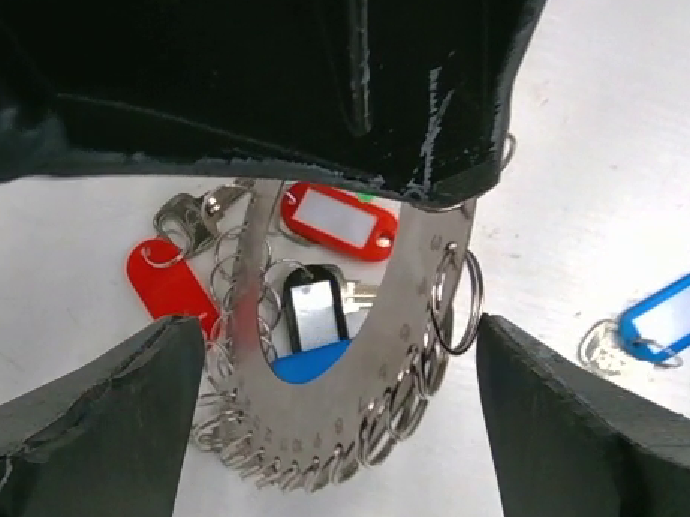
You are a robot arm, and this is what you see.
[request] Looking at a see-through print of this image from behind, is the blue tag at (680, 315) to the left or right of the red-tagged key at (168, 288)?
[reply] left
[request] Of the two ends of the x-interval covering the blue tag at (680, 315) and the red-tagged key at (168, 288), which, left or right, is set by the blue tag at (680, 315)?
[reply] right
